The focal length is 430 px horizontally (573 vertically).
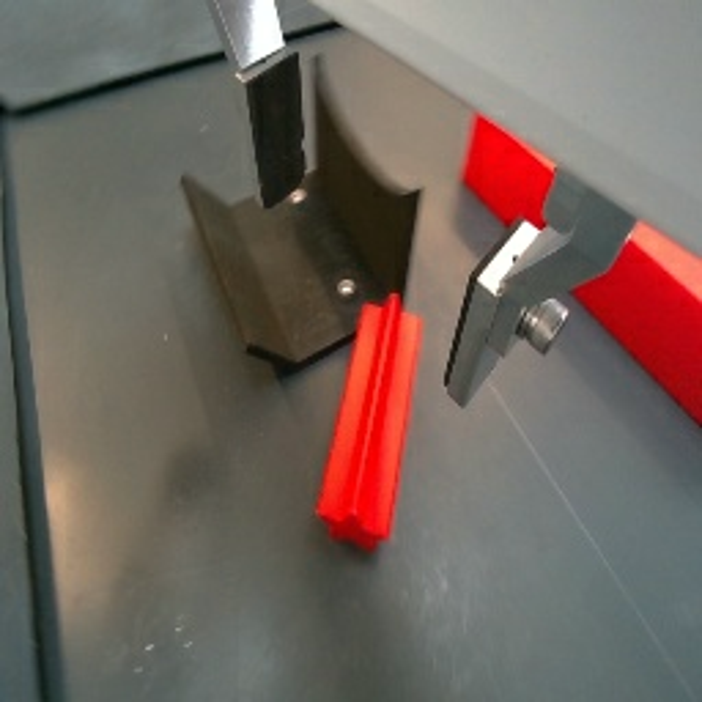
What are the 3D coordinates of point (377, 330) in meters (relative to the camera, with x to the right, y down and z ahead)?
(0.019, -0.009, 0.245)

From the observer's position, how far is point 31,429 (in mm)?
238

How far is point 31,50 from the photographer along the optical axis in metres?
0.365

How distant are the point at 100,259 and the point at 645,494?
14.02 inches

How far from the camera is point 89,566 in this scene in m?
0.206

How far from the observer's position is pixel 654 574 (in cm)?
21.0

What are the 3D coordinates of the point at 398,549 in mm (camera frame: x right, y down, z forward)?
(28, 75, 213)

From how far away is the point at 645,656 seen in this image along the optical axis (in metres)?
0.194

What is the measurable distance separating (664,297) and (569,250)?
0.196 metres

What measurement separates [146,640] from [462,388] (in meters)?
0.165

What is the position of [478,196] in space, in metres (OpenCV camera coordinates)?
(0.106, -0.091, 0.333)

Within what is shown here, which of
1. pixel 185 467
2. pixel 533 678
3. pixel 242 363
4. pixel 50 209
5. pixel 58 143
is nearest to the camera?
pixel 533 678

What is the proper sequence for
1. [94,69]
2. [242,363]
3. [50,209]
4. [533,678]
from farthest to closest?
1. [94,69]
2. [50,209]
3. [242,363]
4. [533,678]

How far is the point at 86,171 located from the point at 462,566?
0.348 metres

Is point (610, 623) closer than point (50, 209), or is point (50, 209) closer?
point (610, 623)

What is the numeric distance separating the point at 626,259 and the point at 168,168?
329mm

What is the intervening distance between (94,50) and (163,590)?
0.364m

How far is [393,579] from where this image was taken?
0.679 ft

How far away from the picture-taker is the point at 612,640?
0.645ft

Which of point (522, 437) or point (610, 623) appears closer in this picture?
point (610, 623)

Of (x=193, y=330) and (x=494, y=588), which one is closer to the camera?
(x=494, y=588)

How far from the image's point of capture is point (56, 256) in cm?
29.7

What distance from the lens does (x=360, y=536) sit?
0.664 ft
